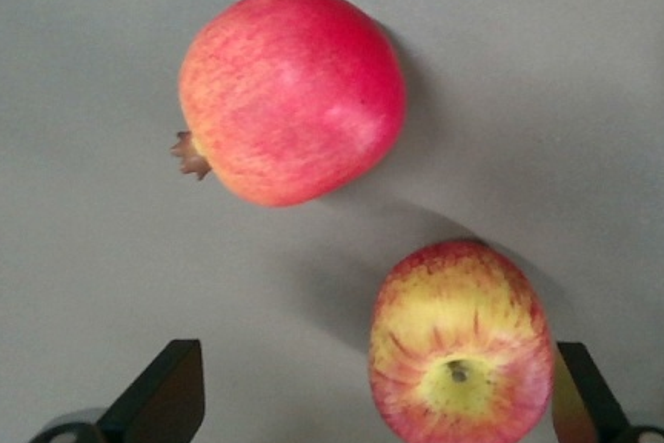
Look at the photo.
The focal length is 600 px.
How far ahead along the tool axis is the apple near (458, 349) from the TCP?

approximately 3.4 cm

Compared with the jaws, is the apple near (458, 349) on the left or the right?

right

